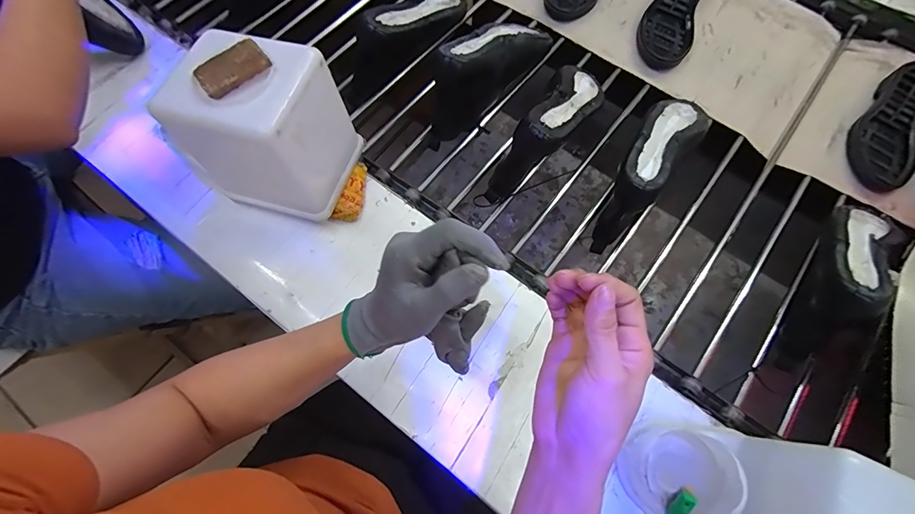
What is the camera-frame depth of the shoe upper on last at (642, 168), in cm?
60.0
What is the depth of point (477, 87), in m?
0.581
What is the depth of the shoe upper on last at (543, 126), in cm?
59.3
